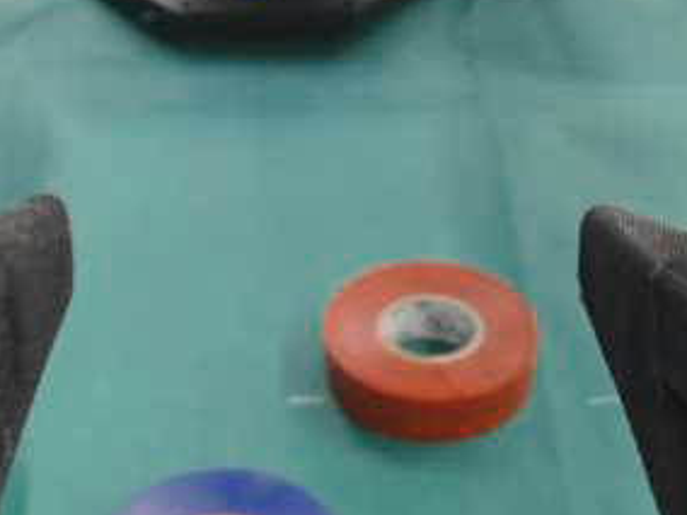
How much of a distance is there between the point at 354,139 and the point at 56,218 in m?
0.52

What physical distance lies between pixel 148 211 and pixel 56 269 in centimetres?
46.4

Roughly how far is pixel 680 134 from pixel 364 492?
0.870ft

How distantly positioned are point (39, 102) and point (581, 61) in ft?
0.83

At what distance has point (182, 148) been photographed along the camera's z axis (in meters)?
0.66

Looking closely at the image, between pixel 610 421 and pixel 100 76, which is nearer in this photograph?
pixel 610 421

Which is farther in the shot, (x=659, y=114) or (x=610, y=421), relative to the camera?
(x=659, y=114)

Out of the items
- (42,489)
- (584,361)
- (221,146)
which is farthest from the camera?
(221,146)

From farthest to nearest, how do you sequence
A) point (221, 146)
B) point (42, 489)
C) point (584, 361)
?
1. point (221, 146)
2. point (584, 361)
3. point (42, 489)

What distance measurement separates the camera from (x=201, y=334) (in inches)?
22.01

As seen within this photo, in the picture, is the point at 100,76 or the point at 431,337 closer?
the point at 431,337

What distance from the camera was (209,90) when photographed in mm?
699

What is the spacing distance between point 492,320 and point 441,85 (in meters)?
0.20

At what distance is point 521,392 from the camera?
522mm

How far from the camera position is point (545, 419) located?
1.724 ft

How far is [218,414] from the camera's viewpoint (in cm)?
52.5

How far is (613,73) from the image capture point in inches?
28.37

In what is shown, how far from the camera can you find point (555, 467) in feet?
1.67

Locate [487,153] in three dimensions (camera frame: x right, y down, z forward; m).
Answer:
(0.062, -0.045, 0.660)

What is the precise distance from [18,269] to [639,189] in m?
0.53

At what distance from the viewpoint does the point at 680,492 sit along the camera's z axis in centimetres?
14.3

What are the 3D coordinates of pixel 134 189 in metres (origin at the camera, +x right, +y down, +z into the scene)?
(-0.086, -0.028, 0.633)

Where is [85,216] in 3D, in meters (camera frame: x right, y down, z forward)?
(-0.103, -0.016, 0.617)
